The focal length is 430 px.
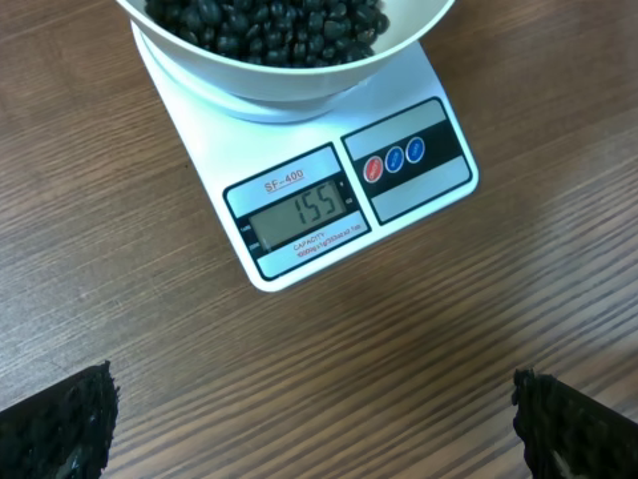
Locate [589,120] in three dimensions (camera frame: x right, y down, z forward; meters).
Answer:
(0.191, -0.084, 0.299)

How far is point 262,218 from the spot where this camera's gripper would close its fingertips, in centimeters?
15.1

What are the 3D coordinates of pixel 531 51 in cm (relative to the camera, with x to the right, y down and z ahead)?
(14.8, -13.2, 29.8)

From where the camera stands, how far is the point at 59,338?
23.1cm

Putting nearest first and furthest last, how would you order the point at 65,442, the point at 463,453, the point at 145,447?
the point at 65,442, the point at 145,447, the point at 463,453

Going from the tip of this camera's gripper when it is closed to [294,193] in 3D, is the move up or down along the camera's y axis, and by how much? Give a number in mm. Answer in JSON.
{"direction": "up", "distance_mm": 59}

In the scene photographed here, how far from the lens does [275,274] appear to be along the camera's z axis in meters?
0.236

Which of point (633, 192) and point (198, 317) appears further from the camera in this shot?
point (633, 192)

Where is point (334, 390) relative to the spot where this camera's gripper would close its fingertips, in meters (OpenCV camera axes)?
(0.008, 0.054, 0.156)

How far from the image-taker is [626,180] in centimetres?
29.8

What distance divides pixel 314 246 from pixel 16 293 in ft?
0.527

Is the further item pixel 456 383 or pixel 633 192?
pixel 633 192

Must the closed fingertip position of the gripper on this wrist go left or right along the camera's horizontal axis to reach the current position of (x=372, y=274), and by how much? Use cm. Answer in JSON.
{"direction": "right", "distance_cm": 3.2}

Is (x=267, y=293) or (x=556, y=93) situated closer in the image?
(x=267, y=293)

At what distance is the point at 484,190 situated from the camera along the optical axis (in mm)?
280

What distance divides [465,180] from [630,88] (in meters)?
0.164

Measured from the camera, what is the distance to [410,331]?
0.262 metres

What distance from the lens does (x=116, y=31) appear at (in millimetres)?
254

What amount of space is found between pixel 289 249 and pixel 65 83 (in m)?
0.159

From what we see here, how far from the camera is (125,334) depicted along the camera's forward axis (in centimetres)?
23.7

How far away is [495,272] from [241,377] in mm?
170

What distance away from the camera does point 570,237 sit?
28.6 cm

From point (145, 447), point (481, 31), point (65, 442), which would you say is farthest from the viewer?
point (481, 31)

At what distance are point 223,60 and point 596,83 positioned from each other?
11.05 inches

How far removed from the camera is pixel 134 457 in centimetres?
23.1

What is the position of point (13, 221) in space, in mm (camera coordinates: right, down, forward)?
(-165, -10, 234)

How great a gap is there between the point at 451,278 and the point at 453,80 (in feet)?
0.432
